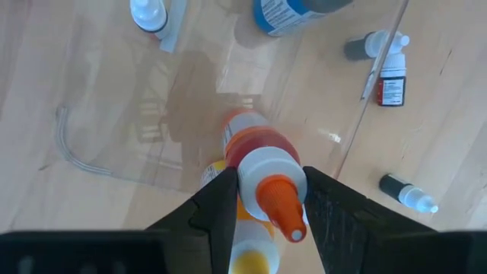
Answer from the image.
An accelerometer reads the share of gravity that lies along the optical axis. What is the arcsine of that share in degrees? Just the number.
73
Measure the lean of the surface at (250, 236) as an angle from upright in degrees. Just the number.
12
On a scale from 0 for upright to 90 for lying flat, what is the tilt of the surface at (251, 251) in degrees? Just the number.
33
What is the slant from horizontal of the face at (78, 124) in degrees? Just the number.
0
